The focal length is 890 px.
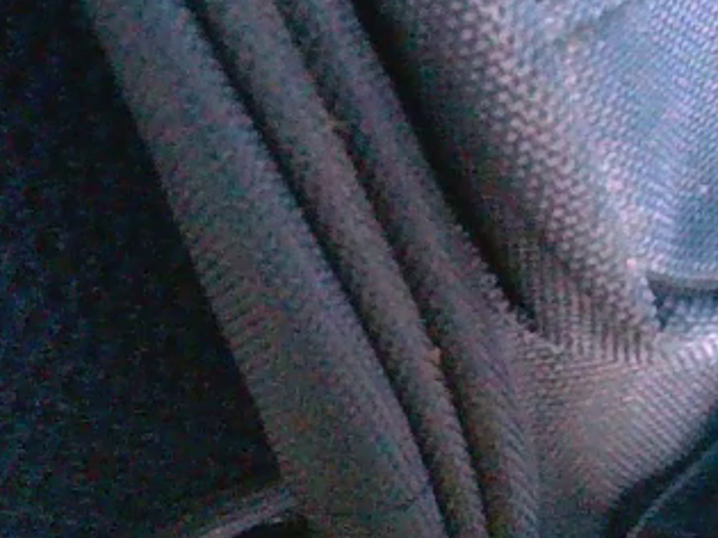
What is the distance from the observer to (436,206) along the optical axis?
0.075 meters

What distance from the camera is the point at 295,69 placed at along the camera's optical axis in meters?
0.068

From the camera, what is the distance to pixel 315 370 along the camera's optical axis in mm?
70

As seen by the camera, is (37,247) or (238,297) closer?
(238,297)

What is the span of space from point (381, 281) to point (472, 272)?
0.010 meters

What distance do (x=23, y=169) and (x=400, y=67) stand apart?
43 millimetres

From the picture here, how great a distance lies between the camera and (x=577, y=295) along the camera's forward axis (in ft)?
0.266

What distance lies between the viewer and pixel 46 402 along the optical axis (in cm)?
9.7

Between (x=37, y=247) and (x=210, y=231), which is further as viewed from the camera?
(x=37, y=247)

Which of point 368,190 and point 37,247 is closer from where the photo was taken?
point 368,190

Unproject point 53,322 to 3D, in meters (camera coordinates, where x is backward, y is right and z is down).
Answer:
(-0.096, -0.032, 0.006)

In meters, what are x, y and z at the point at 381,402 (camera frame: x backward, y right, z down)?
(-0.072, 0.002, 0.011)

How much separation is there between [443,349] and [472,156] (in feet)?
0.054

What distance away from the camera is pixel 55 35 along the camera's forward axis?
9.1 centimetres

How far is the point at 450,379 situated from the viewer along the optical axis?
0.076 meters

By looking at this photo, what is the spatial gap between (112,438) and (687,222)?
2.59 inches

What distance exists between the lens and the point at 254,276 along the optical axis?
2.73 inches

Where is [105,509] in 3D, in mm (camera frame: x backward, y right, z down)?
(-101, -28, 27)

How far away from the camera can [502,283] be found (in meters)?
0.081

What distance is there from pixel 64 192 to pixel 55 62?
0.043 ft
